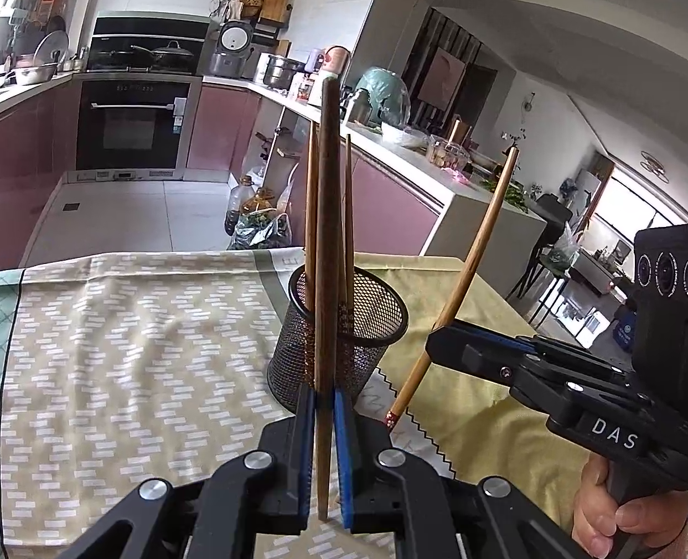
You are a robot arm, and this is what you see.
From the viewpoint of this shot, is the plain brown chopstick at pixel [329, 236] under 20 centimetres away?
Yes.
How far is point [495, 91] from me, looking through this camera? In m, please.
The camera is 3.845 metres from point [495, 91].
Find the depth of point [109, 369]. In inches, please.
Roughly 8.6 inches.
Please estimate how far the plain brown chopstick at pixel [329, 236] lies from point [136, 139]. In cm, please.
Approximately 245.6 centimetres.
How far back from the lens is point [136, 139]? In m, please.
I'd say 1.875 metres.
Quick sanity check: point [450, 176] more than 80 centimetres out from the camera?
Yes.
